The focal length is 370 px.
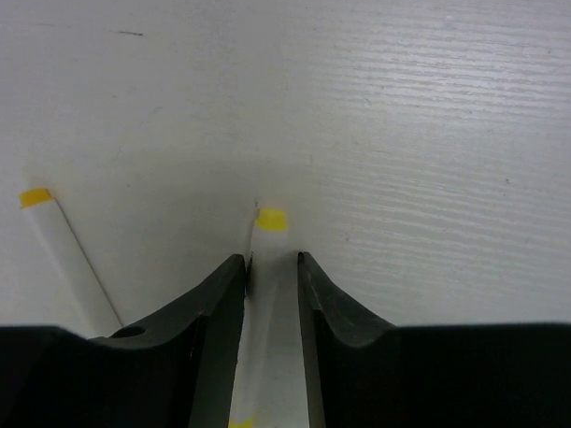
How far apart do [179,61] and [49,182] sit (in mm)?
75

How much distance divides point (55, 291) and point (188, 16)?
128mm

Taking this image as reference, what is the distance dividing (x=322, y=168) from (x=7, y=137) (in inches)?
5.16

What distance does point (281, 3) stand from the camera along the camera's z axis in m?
0.134

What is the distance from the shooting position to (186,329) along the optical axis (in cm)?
7.4

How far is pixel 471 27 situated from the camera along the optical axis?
0.130 metres

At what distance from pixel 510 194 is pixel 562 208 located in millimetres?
20

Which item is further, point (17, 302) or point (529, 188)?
point (17, 302)

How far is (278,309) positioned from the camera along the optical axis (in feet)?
0.505

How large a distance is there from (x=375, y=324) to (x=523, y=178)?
99 millimetres

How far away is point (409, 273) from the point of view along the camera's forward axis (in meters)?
0.146

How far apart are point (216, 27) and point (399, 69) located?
0.070 m

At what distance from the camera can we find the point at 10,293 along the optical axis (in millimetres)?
163

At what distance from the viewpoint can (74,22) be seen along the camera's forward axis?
14.1 cm

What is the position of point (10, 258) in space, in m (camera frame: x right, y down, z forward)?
(-0.121, 0.020, 0.160)

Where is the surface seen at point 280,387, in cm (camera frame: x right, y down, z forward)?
(-0.2, 7.5, 16.0)

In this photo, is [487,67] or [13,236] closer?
[487,67]

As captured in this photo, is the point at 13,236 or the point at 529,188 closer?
the point at 529,188

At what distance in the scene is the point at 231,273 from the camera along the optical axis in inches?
4.66

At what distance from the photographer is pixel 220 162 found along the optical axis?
0.145 metres

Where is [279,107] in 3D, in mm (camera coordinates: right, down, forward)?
(-2, -40, 140)
